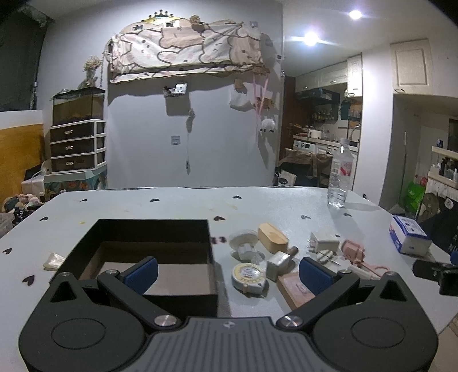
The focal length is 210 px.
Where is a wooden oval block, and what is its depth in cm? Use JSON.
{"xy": [272, 237], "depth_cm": 40.1}
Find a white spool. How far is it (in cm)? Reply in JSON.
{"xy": [245, 243], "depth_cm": 36.3}
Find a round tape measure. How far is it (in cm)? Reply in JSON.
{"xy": [248, 275], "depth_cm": 30.5}
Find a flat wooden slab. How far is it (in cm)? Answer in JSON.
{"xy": [295, 287], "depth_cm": 28.0}
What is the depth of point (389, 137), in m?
1.382
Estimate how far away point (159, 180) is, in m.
1.326
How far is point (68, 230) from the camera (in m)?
0.407
